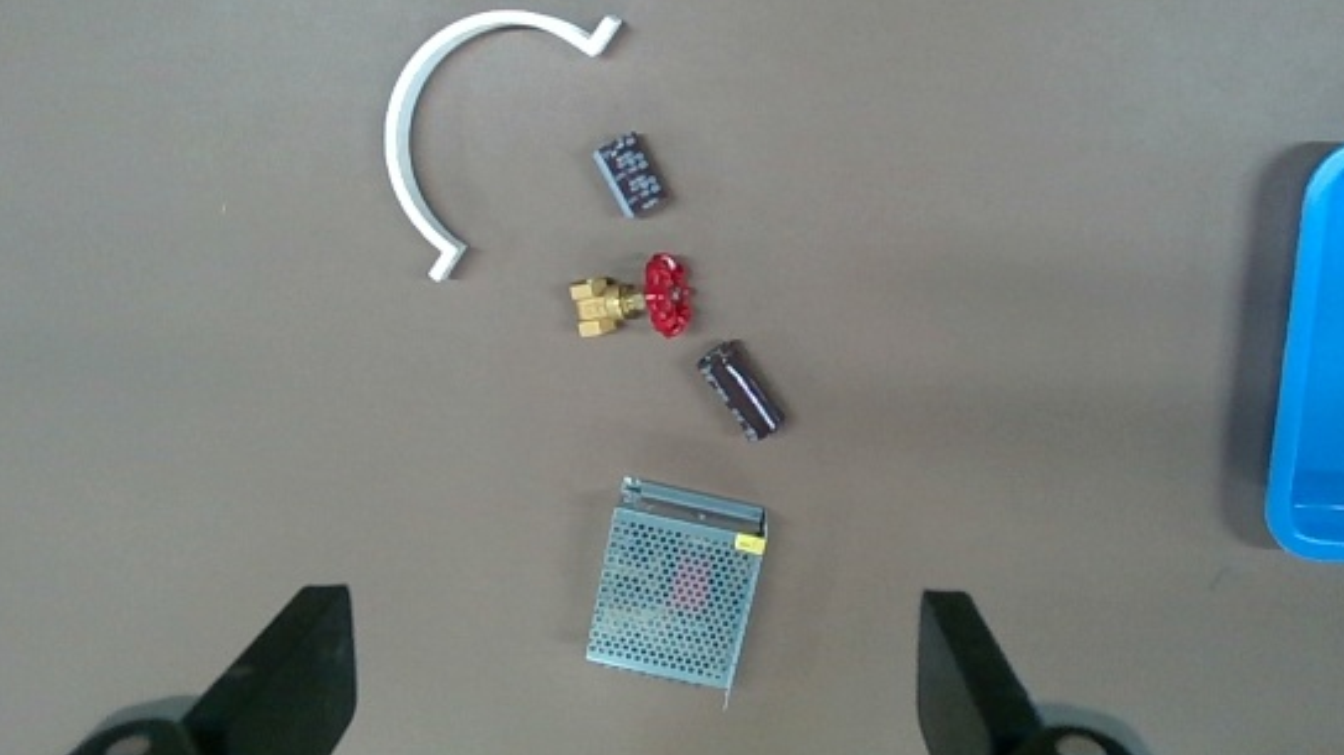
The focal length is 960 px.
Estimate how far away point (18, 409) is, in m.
0.662
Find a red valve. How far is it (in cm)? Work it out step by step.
Pixel: (669, 293)
Endpoints: (668, 256), (668, 337)
Size in pixels = 337 - 256 = 81 px
True size: about 5.0 cm
Depth = focal length * true size / size in pixels = 960 * 5.0 / 81 = 59.3 cm
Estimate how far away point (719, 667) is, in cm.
63.2
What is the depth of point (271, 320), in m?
0.643
